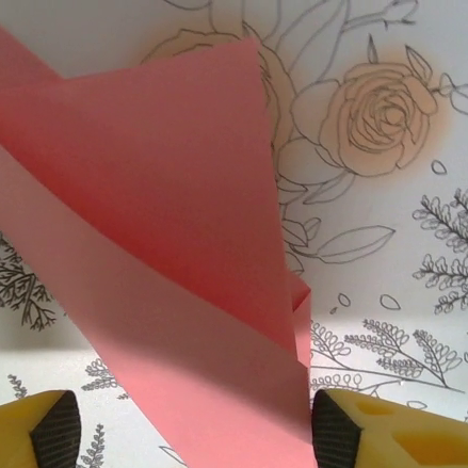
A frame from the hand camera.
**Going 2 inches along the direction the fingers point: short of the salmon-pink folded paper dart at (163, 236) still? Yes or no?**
No

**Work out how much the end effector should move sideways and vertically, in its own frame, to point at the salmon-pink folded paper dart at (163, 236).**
0.3 inches left, then 1.3 inches up

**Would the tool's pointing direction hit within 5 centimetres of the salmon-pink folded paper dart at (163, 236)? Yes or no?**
Yes

